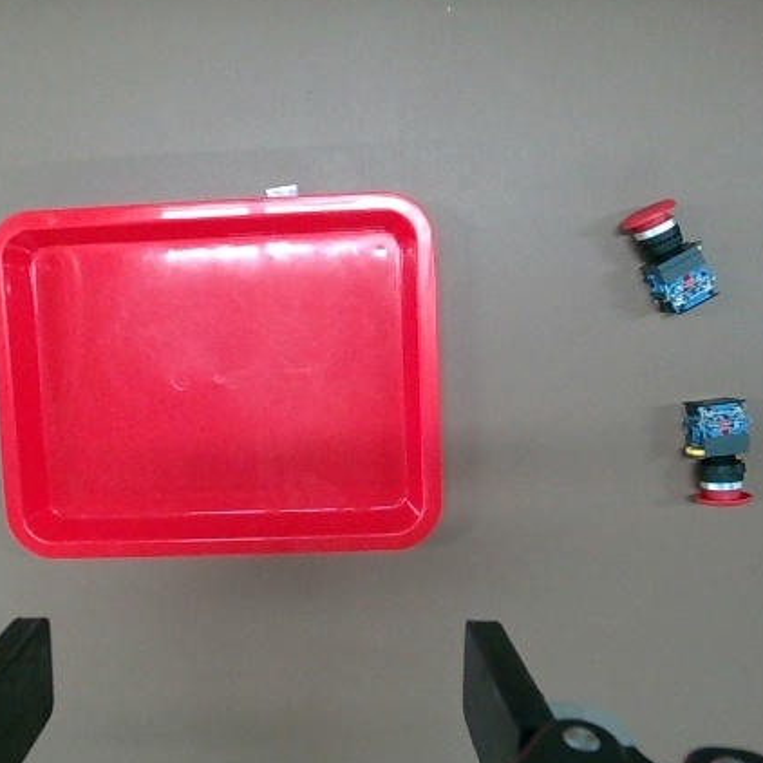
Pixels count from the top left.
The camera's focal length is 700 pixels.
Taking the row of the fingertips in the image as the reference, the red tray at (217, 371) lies above it.
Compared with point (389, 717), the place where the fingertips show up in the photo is higher.
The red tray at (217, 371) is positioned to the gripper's left.
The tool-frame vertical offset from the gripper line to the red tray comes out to 2.9 centimeters up.
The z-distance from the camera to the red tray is 54.3 centimeters.
